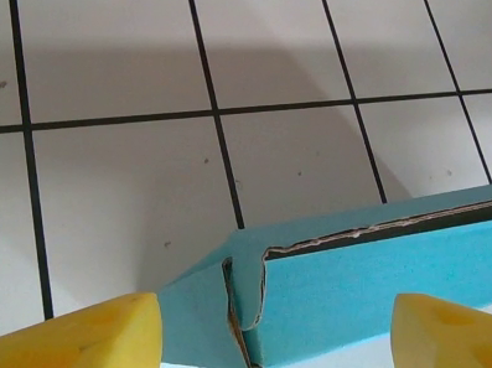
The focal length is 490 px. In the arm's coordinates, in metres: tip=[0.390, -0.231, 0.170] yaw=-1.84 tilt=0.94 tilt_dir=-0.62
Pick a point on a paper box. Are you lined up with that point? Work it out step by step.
Paper box: pixel (296, 290)
Going straight down, the gripper lands at: (125, 333)
Error right in the picture: about 0.021 m
Error up in the picture: about 0.009 m
Picture right, in the arm's axes = (cos(yaw), sin(yaw)) = (cos(-1.84), sin(-1.84)) = (-0.266, -0.964)
Picture up, in the arm's axes = (-sin(yaw), cos(yaw)) = (0.964, -0.266)
Move = error right * picture right + error up * picture up = 0.021 * (-0.266, -0.964) + 0.009 * (0.964, -0.266) = (0.003, -0.023) m
Target = tip + move = (0.390, -0.231) + (0.003, -0.023) = (0.393, -0.254) m
Length of the move = sqrt(0.003^2 + (-0.023)^2) = 0.023 m
Lined up (within 0.02 m)? 0.023 >= 0.02, so no
